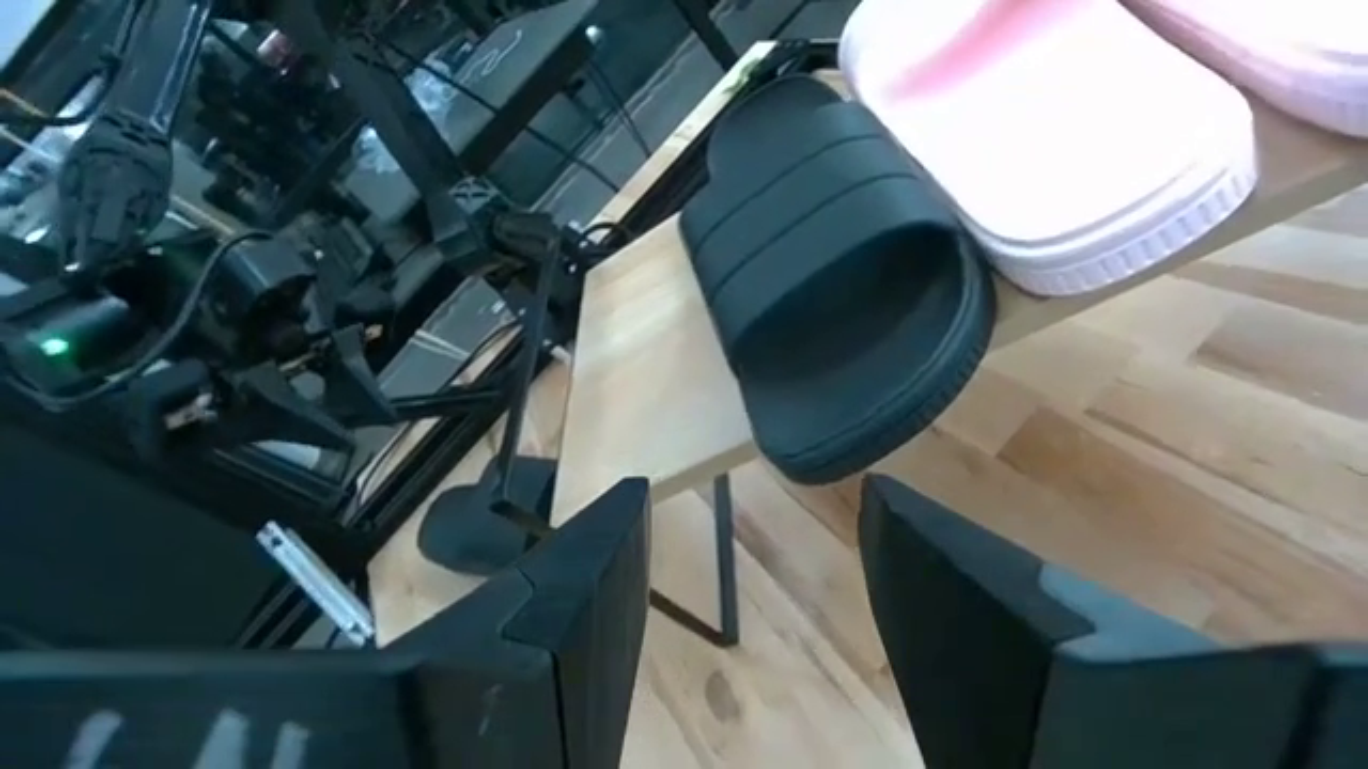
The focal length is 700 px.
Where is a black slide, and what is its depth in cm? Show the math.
Pixel: (838, 259)
Edges: (712, 313), (959, 224)
Size in pixels = √((959 - 712)² + (313 - 224)²) = 263 px
True size ≈ 8.9 cm
Distance from the camera = focal length · true size / size in pixels = 700 · 8.9 / 263 = 23.7 cm
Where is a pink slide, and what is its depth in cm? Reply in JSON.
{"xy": [1076, 131], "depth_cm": 21.8}
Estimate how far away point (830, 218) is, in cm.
23.3
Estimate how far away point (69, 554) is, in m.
0.666
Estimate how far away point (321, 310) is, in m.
0.445
